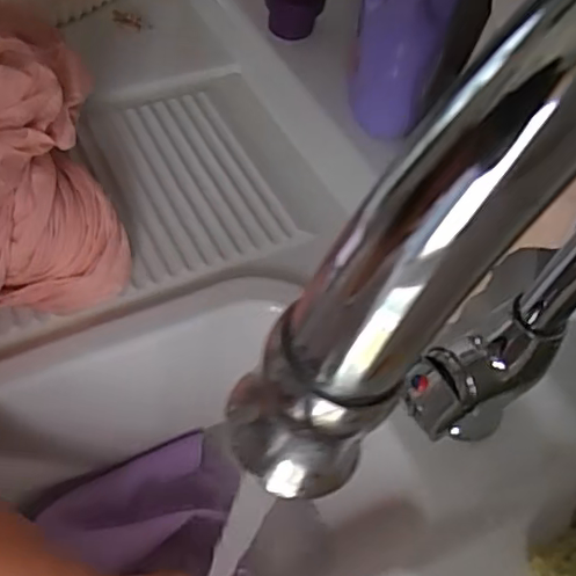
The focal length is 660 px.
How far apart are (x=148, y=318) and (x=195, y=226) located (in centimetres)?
10.0

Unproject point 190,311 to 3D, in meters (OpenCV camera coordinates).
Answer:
(-0.072, 0.016, 0.482)

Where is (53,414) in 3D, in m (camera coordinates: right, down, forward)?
(-0.168, 0.090, 0.469)

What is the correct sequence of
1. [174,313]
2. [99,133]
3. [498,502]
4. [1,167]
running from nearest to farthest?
[1,167], [498,502], [174,313], [99,133]

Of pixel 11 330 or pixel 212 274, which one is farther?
pixel 212 274

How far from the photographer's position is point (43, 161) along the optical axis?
1.366 feet

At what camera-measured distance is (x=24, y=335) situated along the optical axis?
1.514ft

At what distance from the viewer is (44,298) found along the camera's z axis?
0.454 meters

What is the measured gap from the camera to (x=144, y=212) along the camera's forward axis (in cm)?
54.0

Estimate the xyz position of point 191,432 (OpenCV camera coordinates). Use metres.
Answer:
(-0.087, 0.125, 0.592)

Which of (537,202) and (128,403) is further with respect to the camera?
(128,403)

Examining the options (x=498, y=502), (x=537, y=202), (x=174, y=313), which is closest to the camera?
(x=537, y=202)

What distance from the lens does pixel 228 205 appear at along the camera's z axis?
0.554 m

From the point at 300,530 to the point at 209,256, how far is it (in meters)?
0.235

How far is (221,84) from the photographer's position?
662 mm

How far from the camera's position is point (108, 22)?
0.658 meters

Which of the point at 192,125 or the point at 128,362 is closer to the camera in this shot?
the point at 128,362

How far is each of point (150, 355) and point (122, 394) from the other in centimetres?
4.3

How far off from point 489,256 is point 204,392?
0.477 meters

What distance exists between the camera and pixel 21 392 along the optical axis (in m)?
0.433

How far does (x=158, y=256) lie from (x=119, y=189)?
3.20 inches

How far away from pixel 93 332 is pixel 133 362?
0.129 ft

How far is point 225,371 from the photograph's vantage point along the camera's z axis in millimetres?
553
